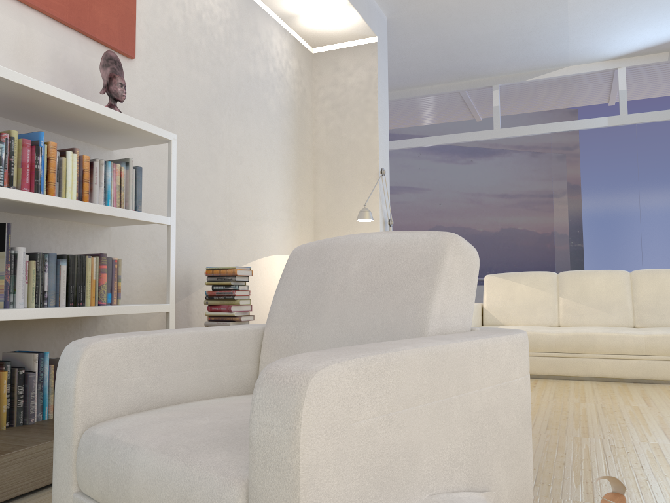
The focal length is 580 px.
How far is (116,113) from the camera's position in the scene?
2774mm

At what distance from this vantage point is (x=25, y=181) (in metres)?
2.37

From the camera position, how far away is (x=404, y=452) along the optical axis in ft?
3.50

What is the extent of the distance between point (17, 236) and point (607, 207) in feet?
22.0

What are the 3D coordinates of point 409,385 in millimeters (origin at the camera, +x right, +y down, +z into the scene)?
(139, 251, 1090)

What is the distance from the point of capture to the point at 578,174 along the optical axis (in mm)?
7436

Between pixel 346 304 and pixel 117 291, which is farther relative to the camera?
pixel 117 291

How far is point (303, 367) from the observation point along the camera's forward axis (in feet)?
3.08

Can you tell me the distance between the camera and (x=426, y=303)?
145cm

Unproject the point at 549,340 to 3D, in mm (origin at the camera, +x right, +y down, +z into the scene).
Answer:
(1656, 685, 4483)

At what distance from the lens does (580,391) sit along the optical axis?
12.8 ft

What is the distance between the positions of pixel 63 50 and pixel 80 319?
4.69 ft

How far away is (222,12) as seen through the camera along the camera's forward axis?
4500 mm

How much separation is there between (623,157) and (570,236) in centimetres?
115

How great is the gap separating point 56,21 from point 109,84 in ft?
1.45

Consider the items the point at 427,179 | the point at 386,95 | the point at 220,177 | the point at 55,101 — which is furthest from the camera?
the point at 427,179

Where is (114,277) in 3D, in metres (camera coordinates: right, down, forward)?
(-1.07, 0.13, 2.81)

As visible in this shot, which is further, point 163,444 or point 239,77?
point 239,77

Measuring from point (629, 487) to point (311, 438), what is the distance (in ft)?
5.32

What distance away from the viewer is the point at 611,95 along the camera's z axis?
8.36 meters

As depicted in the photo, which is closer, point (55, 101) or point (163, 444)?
point (163, 444)

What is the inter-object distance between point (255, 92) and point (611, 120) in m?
4.79

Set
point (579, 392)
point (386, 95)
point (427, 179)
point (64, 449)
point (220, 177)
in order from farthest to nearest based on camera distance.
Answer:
point (427, 179), point (386, 95), point (220, 177), point (579, 392), point (64, 449)
